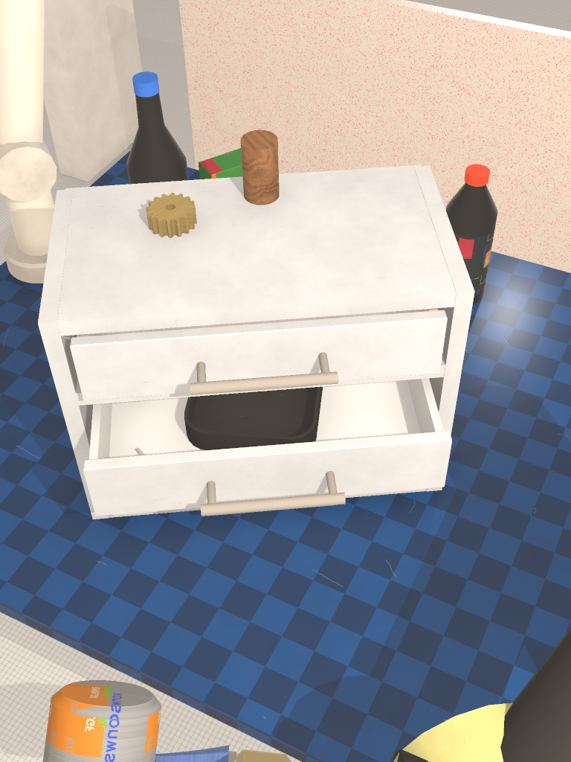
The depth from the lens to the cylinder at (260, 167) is 36 inches.
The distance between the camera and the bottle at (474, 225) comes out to 46 inches.
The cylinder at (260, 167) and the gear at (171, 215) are 4 inches apart.
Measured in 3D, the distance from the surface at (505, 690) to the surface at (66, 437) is 22 inches.
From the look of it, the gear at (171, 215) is 35 inches from the camera.
